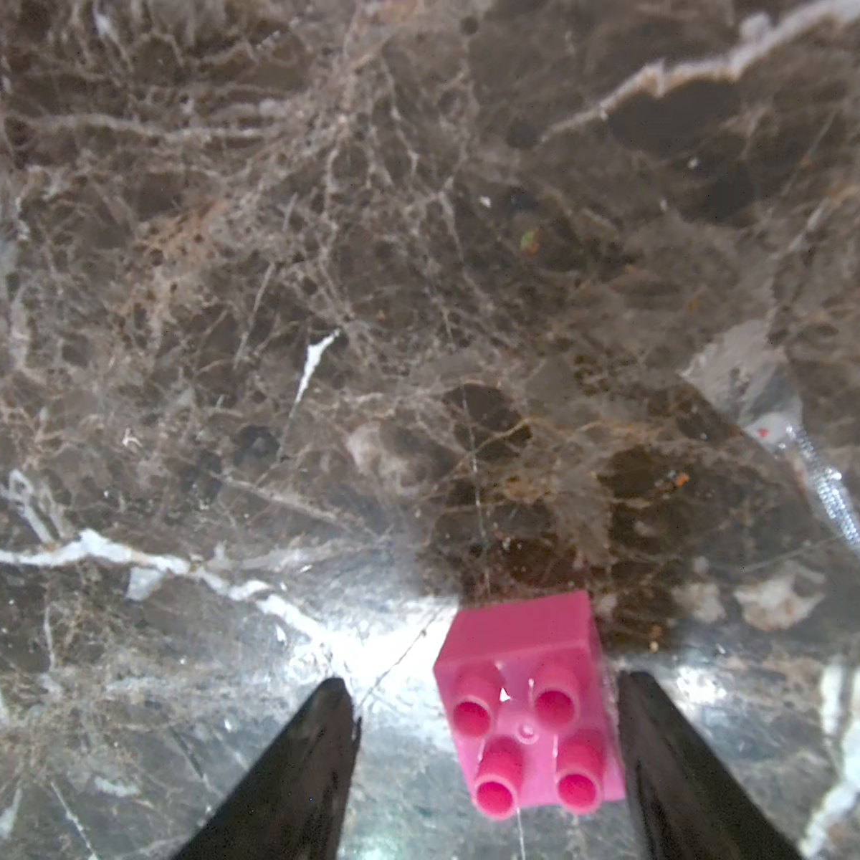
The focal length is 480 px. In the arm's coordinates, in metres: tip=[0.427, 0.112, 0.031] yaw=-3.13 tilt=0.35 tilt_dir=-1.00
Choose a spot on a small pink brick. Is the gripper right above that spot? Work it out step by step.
Small pink brick: at (532, 704)
Where the gripper would land: (488, 702)
Offset right in the image ≈ 0.009 m
Offset up in the image ≈ 0.002 m
Image right, in the arm's axes = (cos(yaw), sin(yaw)) = (cos(-3.13), sin(-3.13)) = (-1.000, -0.012)
Image up, in the arm's axes = (-sin(yaw), cos(yaw)) = (0.012, -1.000)
Move = offset right × image right + offset up × image up = 0.009 × (-1.000, -0.012) + 0.002 × (0.012, -1.000) = (-0.009, -0.002) m
Goal = tip + move = (0.427, 0.112) + (-0.009, -0.002) = (0.418, 0.110) m
Distance to move = √((-0.009)² + (-0.002)²) = 0.009 m
Lined up (within 0.02 m)? 0.009 < 0.02, so yes
